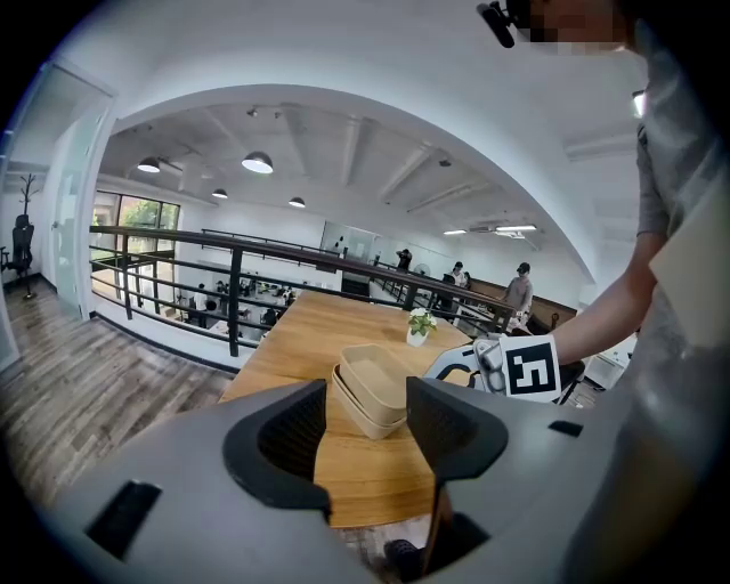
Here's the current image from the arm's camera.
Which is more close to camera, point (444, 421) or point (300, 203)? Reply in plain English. Should be point (444, 421).
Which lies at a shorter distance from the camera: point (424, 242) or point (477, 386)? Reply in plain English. Point (477, 386) is closest.
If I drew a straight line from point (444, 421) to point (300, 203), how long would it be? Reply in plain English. I get 594 cm.
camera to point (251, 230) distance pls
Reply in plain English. Around 495 cm.
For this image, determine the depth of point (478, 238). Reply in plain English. Maybe 498 cm.
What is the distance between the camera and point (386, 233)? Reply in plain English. Roughly 561 cm from the viewpoint.
